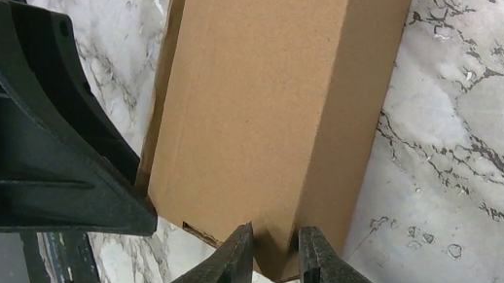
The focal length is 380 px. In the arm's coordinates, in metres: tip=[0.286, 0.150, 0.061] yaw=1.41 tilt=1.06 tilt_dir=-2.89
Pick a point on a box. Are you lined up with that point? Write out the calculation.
Box: at (273, 86)
Spot straight below the gripper: (276, 232)
Offset right in the image ≈ 0.002 m
Offset up in the image ≈ 0.056 m
Image right, in the arm's axes = (cos(yaw), sin(yaw)) = (cos(1.41), sin(1.41)) = (0.160, 0.987)
Image up, in the arm's axes = (-sin(yaw), cos(yaw)) = (-0.987, 0.160)
Move = offset right × image right + offset up × image up = 0.002 × (0.160, 0.987) + 0.056 × (-0.987, 0.160) = (-0.055, 0.011) m
New position = tip + move = (0.286, 0.150) + (-0.055, 0.011) = (0.231, 0.161) m
Distance to move = √((-0.055)² + 0.011²) = 0.056 m
Lined up (within 0.02 m)? 0.056 ≥ 0.02, so no
